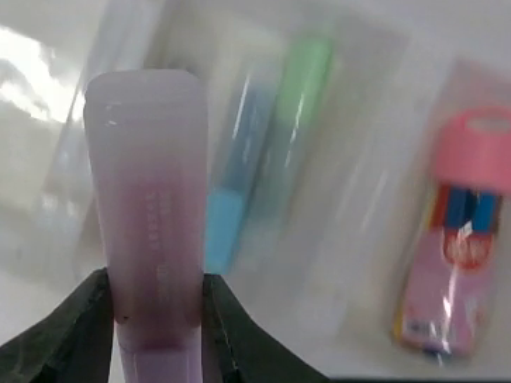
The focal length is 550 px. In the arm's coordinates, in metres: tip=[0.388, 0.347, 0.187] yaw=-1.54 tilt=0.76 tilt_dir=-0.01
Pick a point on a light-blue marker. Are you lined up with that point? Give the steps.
Light-blue marker: pixel (228, 183)
Spot straight below the gripper: (157, 285)
Gap right in the picture ~ 0.038 m
Gap up in the picture ~ 0.019 m
Picture right, in the arm's axes = (cos(yaw), sin(yaw)) = (cos(-1.54), sin(-1.54)) = (0.031, -1.000)
Picture up, in the arm's axes = (-sin(yaw), cos(yaw)) = (1.000, 0.031)
Move = gap right * picture right + gap up * picture up = 0.038 * (0.031, -1.000) + 0.019 * (1.000, 0.031) = (0.020, -0.037) m
Target = tip + move = (0.388, 0.347) + (0.020, -0.037) = (0.408, 0.310) m
Distance to move = sqrt(0.020**2 + (-0.037)**2) = 0.042 m
Lined up (within 0.02 m)? 0.042 >= 0.02, so no
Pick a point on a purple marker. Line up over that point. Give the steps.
Purple marker: pixel (147, 204)
Spot straight below the gripper: (157, 285)
Gap right in the picture ~ -0.002 m
Gap up in the picture ~ 0.023 m
Picture right, in the arm's axes = (cos(yaw), sin(yaw)) = (cos(-1.54), sin(-1.54)) = (0.031, -1.000)
Picture up, in the arm's axes = (-sin(yaw), cos(yaw)) = (1.000, 0.031)
Move = gap right * picture right + gap up * picture up = -0.002 * (0.031, -1.000) + 0.023 * (1.000, 0.031) = (0.023, 0.003) m
Target = tip + move = (0.388, 0.347) + (0.023, 0.003) = (0.411, 0.350) m
Distance to move = sqrt(0.023**2 + 0.003**2) = 0.023 m
Lined up before the move (within 0.02 m)? 0.023 >= 0.02, so no
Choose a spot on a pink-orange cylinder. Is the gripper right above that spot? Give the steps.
Pink-orange cylinder: pixel (462, 247)
Spot straight below the gripper: (157, 285)
Gap right in the picture ~ 0.155 m
Gap up in the picture ~ -0.012 m (as if seen from straight overhead; perspective puts the point's pixel above the landing spot)
Picture right, in the arm's axes = (cos(yaw), sin(yaw)) = (cos(-1.54), sin(-1.54)) = (0.031, -1.000)
Picture up, in the arm's axes = (-sin(yaw), cos(yaw)) = (1.000, 0.031)
Move = gap right * picture right + gap up * picture up = 0.155 * (0.031, -1.000) + (-0.012) * (1.000, 0.031) = (-0.007, -0.155) m
Target = tip + move = (0.388, 0.347) + (-0.007, -0.155) = (0.381, 0.192) m
Distance to move = sqrt((-0.007)**2 + (-0.155)**2) = 0.155 m
Lined up (within 0.02 m)? 0.155 >= 0.02, so no
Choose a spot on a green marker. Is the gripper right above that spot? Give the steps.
Green marker: pixel (300, 120)
Spot straight below the gripper: (157, 285)
Gap right in the picture ~ 0.075 m
Gap up in the picture ~ 0.053 m
Picture right, in the arm's axes = (cos(yaw), sin(yaw)) = (cos(-1.54), sin(-1.54)) = (0.031, -1.000)
Picture up, in the arm's axes = (-sin(yaw), cos(yaw)) = (1.000, 0.031)
Move = gap right * picture right + gap up * picture up = 0.075 * (0.031, -1.000) + 0.053 * (1.000, 0.031) = (0.055, -0.073) m
Target = tip + move = (0.388, 0.347) + (0.055, -0.073) = (0.443, 0.274) m
Distance to move = sqrt(0.055**2 + (-0.073)**2) = 0.091 m
Lined up (within 0.02 m)? 0.091 >= 0.02, so no
